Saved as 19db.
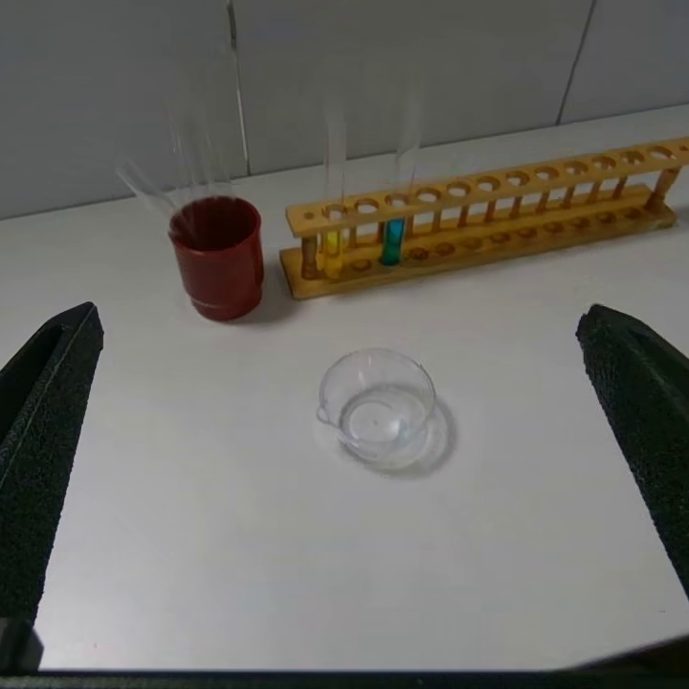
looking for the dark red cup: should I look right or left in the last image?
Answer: left
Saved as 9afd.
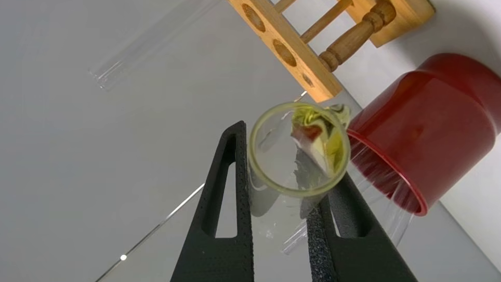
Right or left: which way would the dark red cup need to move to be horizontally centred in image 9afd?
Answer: left
